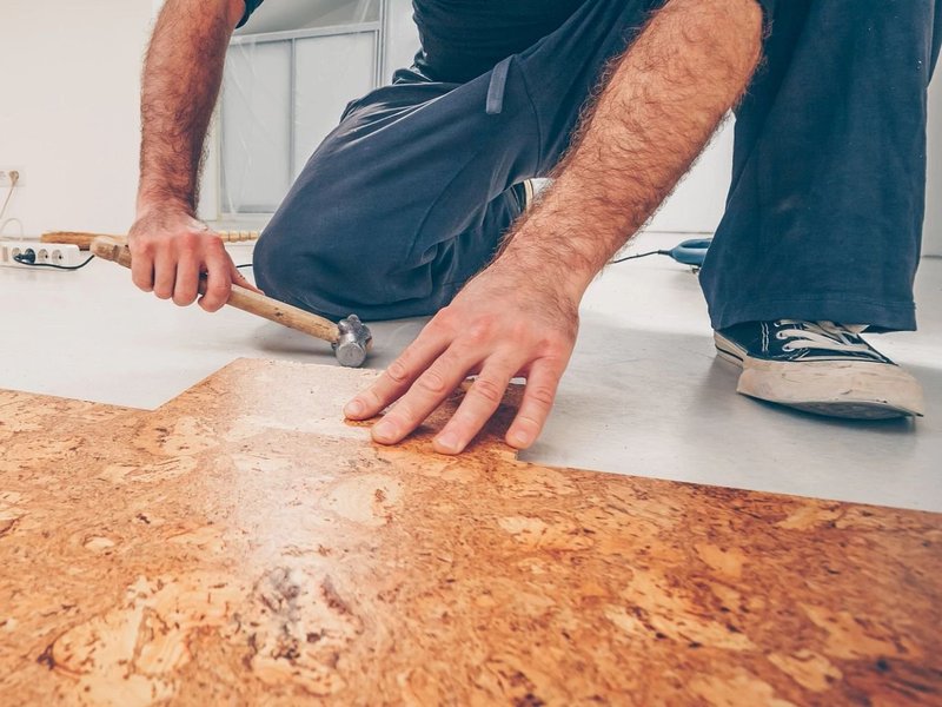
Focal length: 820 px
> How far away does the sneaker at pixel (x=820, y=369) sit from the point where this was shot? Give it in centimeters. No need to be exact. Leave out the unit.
72
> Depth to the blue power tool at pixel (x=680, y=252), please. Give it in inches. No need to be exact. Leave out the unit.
63
